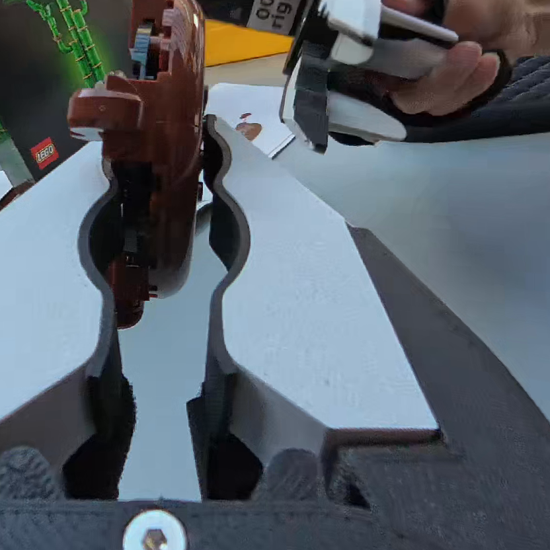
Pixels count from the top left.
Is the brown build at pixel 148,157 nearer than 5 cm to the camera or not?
no

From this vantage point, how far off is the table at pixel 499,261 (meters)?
0.328 m, roughly.

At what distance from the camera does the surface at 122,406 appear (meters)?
The surface at 122,406 sits about 0.304 m away.

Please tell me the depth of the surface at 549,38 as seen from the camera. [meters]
That's 0.329 m.

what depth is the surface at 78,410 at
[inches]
Depth: 2.8 in.

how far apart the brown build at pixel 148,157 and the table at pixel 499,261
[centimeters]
The distance is about 26.7 cm.

